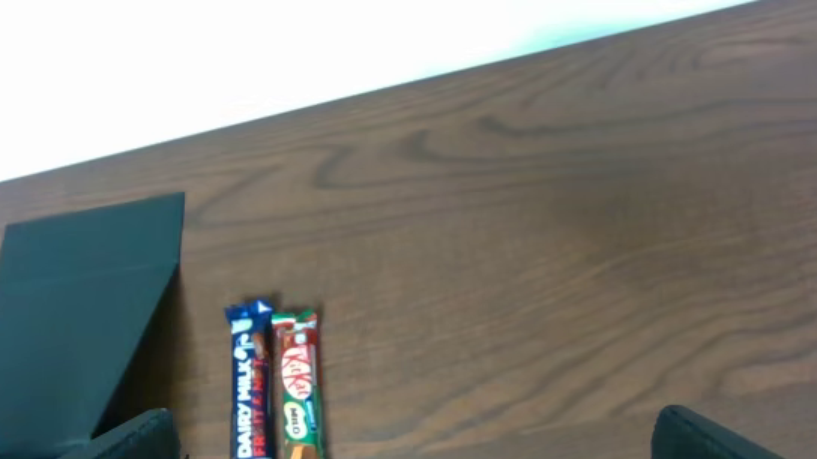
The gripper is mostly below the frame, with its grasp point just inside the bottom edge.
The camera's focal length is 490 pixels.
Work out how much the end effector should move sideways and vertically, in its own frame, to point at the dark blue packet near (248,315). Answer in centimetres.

Aligning the claw with the dark blue packet near (248,315) in the gripper frame takes 13.5 centimetres left and 13.4 centimetres down.

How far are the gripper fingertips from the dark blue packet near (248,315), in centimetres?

The gap between the jaw tips and the dark blue packet near (248,315) is about 33.9 centimetres.

